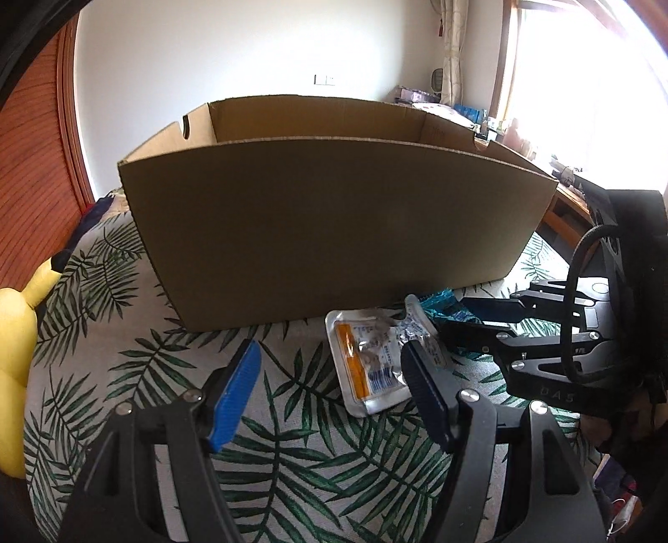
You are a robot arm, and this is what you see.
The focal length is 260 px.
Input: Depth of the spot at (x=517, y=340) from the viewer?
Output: 11.5 cm or so.
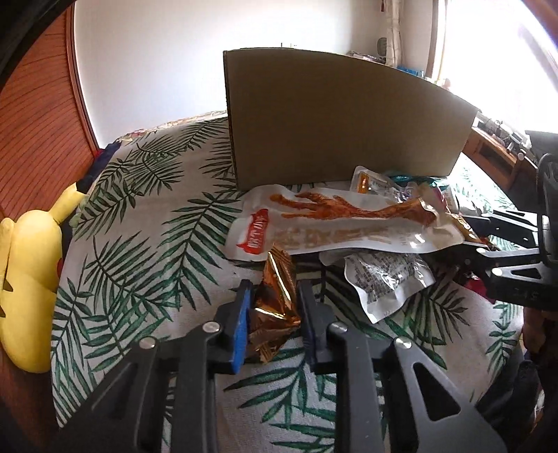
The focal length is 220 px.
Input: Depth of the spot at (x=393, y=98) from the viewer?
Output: 13.6 cm or so.
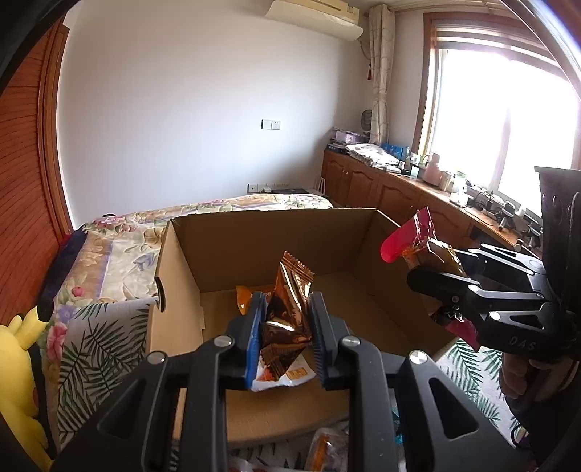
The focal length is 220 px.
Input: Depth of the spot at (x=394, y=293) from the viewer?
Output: 30.2 cm or so.
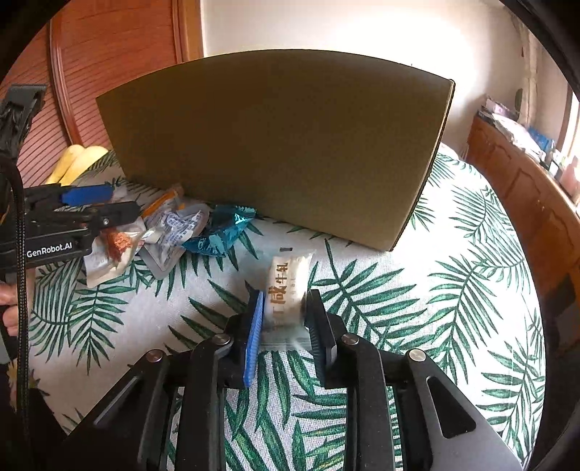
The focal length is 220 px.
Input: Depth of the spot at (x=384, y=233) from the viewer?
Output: 13.8 cm or so.
